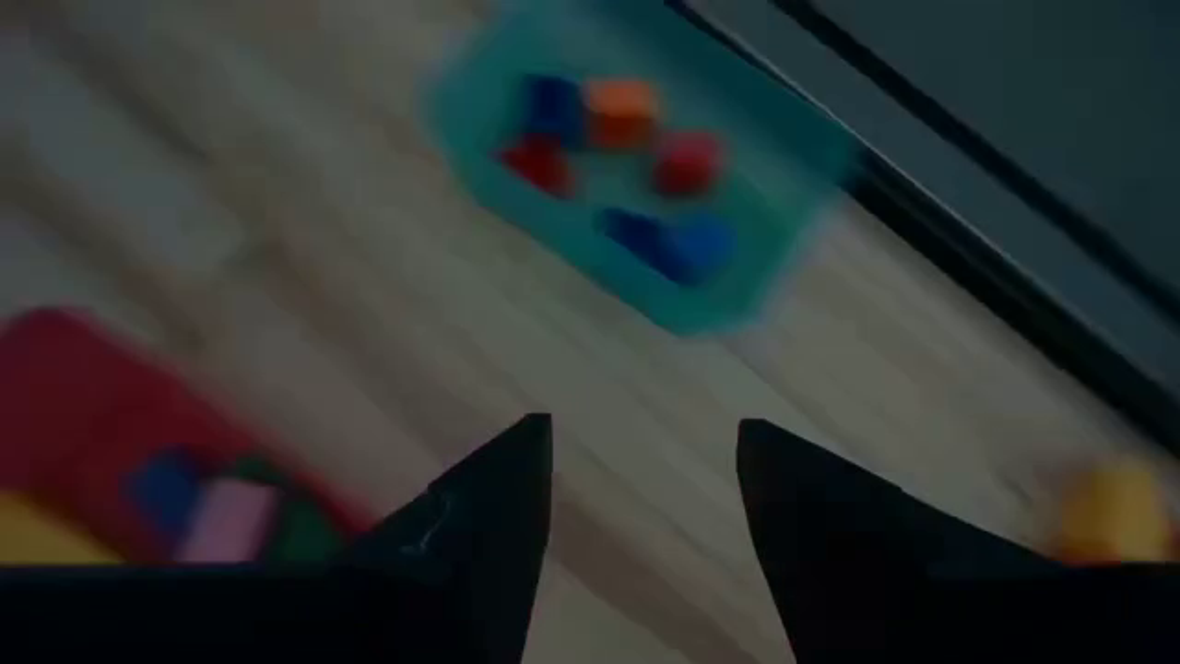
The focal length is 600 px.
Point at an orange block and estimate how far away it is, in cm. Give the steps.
Position in the image: (620, 98)
Edge pixels: (589, 114), (657, 114)
Apparent size = 657 − 589 = 68 px
True size ≈ 3.8 cm
Depth = focal length × true size / apparent size = 600 × 3.8 / 68 = 33.5 cm
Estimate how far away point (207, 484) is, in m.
0.265
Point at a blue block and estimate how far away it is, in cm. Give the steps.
Position in the image: (555, 111)
Edge pixels: (526, 110), (585, 112)
Apparent size = √((585 − 526)² + (112 − 110)²) = 59 px
True size ≈ 3.3 cm
Depth = focal length × true size / apparent size = 600 × 3.3 / 59 = 33.6 cm
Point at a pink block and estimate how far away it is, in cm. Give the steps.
Position in the image: (227, 533)
Edge pixels: (195, 513), (262, 540)
Apparent size = √((262 − 195)² + (540 − 513)²) = 72 px
True size ≈ 3.0 cm
Depth = focal length × true size / apparent size = 600 × 3.0 / 72 = 25.0 cm
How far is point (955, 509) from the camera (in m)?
0.329
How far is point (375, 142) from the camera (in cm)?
33.3
